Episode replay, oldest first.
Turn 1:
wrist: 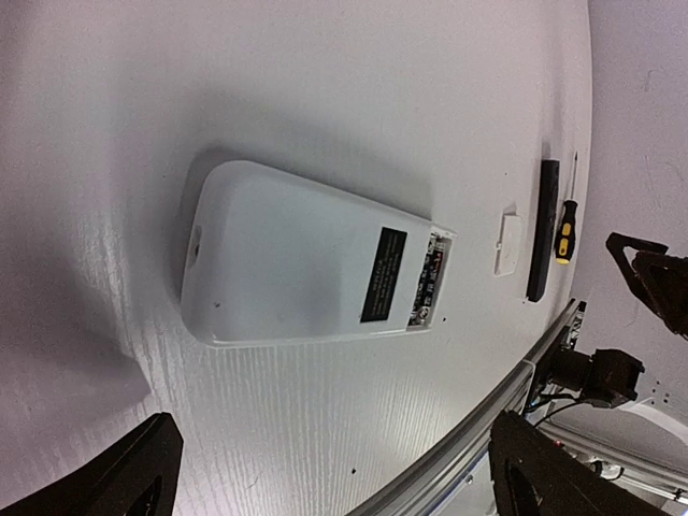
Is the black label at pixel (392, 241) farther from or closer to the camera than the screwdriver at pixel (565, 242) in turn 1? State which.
closer
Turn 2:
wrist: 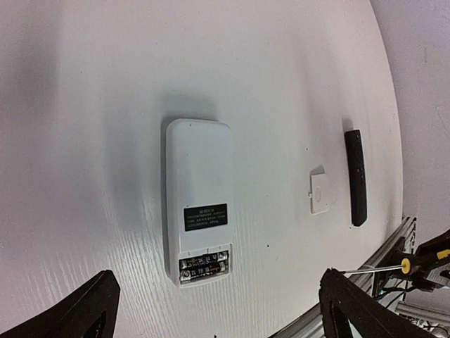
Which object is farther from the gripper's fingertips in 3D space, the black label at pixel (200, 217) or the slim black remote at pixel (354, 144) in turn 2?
slim black remote
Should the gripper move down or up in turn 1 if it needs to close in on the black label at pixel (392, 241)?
up
